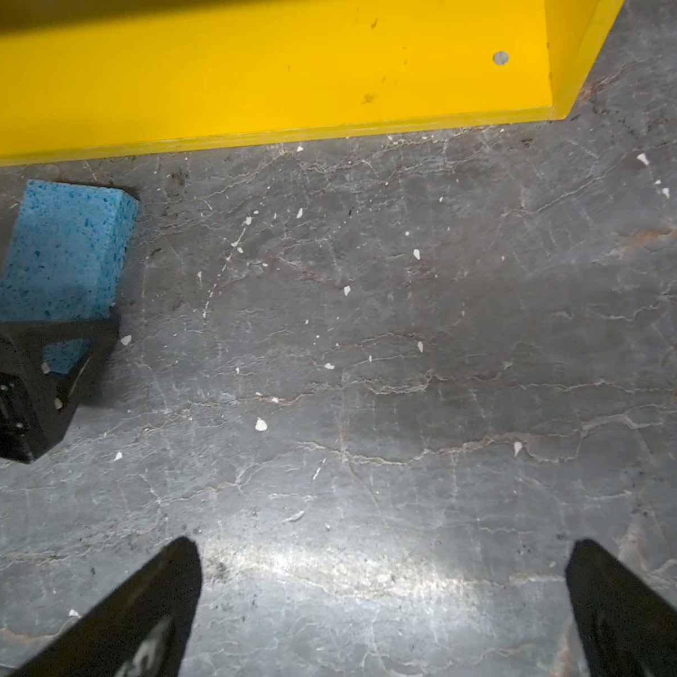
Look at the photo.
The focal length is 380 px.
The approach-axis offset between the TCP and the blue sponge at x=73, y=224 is 198 millimeters.
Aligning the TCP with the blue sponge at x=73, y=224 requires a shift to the left.
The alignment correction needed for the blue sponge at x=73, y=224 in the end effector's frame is 217 millimeters to the left and 38 millimeters up.
